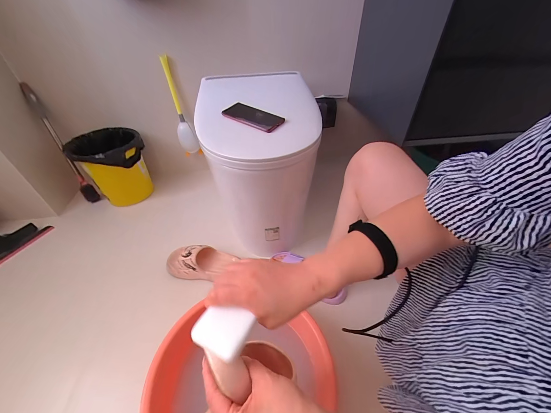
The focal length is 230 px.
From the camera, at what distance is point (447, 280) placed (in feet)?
1.229

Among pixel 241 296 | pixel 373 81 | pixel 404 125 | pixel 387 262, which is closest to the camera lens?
pixel 241 296

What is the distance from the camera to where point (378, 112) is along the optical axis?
4.191 ft

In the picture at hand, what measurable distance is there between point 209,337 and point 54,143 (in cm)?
123.9

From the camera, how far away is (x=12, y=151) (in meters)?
0.880

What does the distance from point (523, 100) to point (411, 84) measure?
30.03 inches

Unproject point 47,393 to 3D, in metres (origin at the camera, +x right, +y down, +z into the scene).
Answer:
(-0.709, 0.582, 0.728)

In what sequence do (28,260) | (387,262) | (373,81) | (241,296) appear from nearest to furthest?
1. (241,296)
2. (387,262)
3. (28,260)
4. (373,81)

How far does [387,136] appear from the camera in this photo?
138.2cm

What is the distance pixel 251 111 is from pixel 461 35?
21.65 inches

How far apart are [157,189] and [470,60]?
4.334ft

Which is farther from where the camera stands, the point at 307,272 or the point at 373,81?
the point at 373,81

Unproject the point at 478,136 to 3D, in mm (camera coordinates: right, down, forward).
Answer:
(683, -234, 789)

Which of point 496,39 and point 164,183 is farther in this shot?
point 164,183

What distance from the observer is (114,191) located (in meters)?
1.070

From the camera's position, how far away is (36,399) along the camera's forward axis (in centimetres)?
70.7

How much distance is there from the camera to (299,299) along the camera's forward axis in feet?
0.950

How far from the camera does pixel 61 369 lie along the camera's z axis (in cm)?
79.0

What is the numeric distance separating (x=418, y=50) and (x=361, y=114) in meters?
0.399

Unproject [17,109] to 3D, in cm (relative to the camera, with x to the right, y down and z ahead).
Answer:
(-98.9, -37.0, 89.8)

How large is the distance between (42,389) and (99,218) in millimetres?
645

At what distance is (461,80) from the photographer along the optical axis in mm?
635

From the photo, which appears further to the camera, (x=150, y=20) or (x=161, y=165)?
(x=161, y=165)
